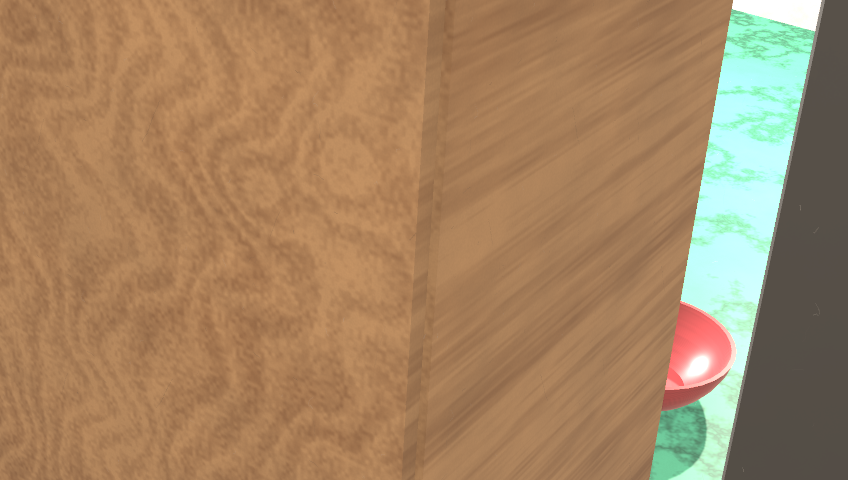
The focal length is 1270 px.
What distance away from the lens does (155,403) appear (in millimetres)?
516

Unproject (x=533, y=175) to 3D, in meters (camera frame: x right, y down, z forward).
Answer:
(0.039, -0.023, 0.455)

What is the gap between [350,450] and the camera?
45.9 centimetres

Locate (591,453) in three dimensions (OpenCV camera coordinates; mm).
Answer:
(80, 102, 607)

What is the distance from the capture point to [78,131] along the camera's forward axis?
0.480 meters

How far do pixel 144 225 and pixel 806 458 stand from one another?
30.1 centimetres

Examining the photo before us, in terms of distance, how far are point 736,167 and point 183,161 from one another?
0.786m

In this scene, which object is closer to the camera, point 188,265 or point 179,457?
point 188,265

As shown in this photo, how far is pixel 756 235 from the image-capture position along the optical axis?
102.9 centimetres

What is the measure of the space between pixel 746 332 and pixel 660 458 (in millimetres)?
172

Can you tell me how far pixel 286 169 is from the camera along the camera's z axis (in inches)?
16.72

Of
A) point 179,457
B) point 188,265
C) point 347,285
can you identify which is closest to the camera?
point 347,285

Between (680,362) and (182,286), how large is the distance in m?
0.451

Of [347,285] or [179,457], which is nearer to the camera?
[347,285]

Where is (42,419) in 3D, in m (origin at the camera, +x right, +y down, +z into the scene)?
(-0.171, 0.081, 0.569)

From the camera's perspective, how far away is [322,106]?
0.405 meters

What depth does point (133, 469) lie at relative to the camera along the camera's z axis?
543mm

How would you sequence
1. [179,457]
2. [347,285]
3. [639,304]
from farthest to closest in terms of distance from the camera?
[639,304], [179,457], [347,285]

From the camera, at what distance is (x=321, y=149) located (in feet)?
1.353

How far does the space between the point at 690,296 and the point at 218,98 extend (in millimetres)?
578

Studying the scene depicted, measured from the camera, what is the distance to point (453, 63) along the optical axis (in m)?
0.382

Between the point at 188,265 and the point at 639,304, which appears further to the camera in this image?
the point at 639,304

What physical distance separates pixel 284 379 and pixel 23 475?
0.200m
